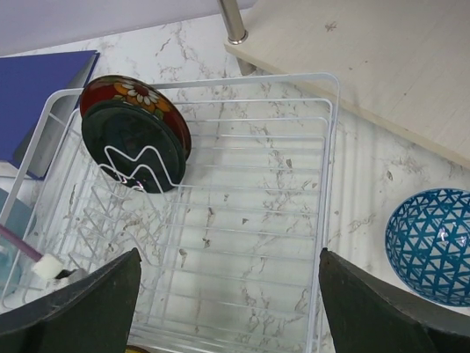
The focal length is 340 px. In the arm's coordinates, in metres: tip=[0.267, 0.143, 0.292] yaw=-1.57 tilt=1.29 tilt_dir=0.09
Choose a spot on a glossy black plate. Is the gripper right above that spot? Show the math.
Glossy black plate: pixel (133, 145)
Where the gripper would land: (302, 324)
Offset right in the picture ≈ -0.184 m
Offset up in the picture ≈ 0.216 m
Picture right, in the arm's axes = (cos(yaw), sin(yaw)) = (cos(-1.57), sin(-1.57)) = (0.001, -1.000)
Picture up, in the arm's axes = (-sin(yaw), cos(yaw)) = (1.000, 0.001)
Move = offset right × picture right + offset up × picture up = -0.184 × (0.001, -1.000) + 0.216 × (1.000, 0.001) = (0.216, 0.184) m
Target = tip + move = (0.267, 0.143) + (0.216, 0.184) = (0.483, 0.327) m
Distance to move = √(0.216² + 0.184²) = 0.284 m
Lined up (within 0.02 m)? 0.284 ≥ 0.02, so no
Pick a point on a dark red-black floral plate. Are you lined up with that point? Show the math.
Dark red-black floral plate: pixel (142, 95)
Where the gripper would land: (302, 324)
Offset right in the picture ≈ -0.148 m
Offset up in the picture ≈ 0.249 m
Picture right, in the arm's axes = (cos(yaw), sin(yaw)) = (cos(-1.57), sin(-1.57)) = (0.001, -1.000)
Picture up, in the arm's axes = (-sin(yaw), cos(yaw)) = (1.000, 0.001)
Move = offset right × picture right + offset up × picture up = -0.148 × (0.001, -1.000) + 0.249 × (1.000, 0.001) = (0.249, 0.148) m
Target = tip + move = (0.267, 0.143) + (0.249, 0.148) = (0.516, 0.291) m
Distance to move = √(0.249² + 0.148²) = 0.290 m
Lined up (within 0.02 m)? 0.290 ≥ 0.02, so no
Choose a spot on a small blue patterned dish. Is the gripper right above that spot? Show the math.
Small blue patterned dish: pixel (450, 246)
Where the gripper would land: (302, 324)
Offset right in the picture ≈ 0.166 m
Offset up in the picture ≈ 0.071 m
Picture right, in the arm's axes = (cos(yaw), sin(yaw)) = (cos(-1.57), sin(-1.57)) = (0.001, -1.000)
Picture up, in the arm's axes = (-sin(yaw), cos(yaw)) = (1.000, 0.001)
Move = offset right × picture right + offset up × picture up = 0.166 × (0.001, -1.000) + 0.071 × (1.000, 0.001) = (0.071, -0.166) m
Target = tip + move = (0.267, 0.143) + (0.071, -0.166) = (0.338, -0.023) m
Distance to move = √(0.071² + (-0.166)²) = 0.181 m
Lined up (within 0.02 m)? 0.181 ≥ 0.02, so no
